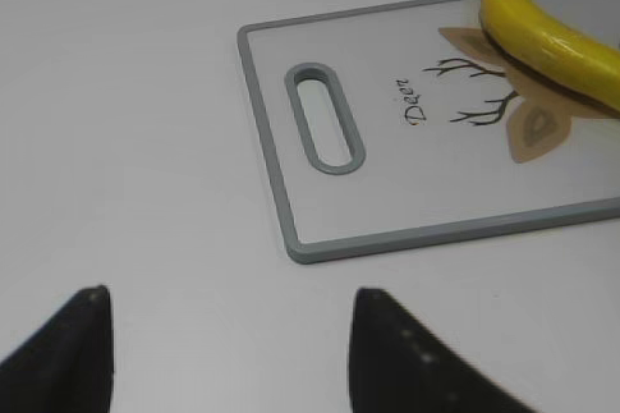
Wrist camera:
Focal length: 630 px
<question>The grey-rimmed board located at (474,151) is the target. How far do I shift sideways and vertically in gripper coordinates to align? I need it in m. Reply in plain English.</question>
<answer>You'd move 0.167 m right and 0.064 m down.</answer>
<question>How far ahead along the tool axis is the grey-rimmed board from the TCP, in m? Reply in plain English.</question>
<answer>It's 0.297 m.</answer>
